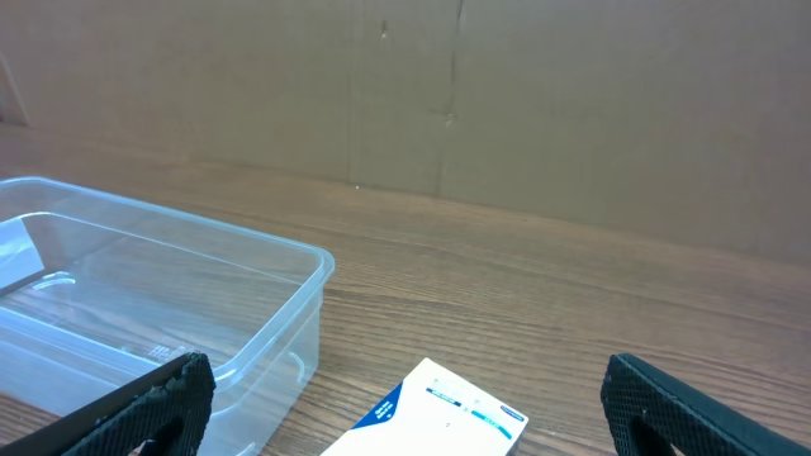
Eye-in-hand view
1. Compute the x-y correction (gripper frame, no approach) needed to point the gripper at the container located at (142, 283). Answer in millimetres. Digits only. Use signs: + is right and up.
(-243, -135)
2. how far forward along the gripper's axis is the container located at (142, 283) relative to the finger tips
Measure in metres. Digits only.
0.250
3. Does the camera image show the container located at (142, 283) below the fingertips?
no
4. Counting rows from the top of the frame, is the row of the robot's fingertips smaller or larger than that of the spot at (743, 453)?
smaller
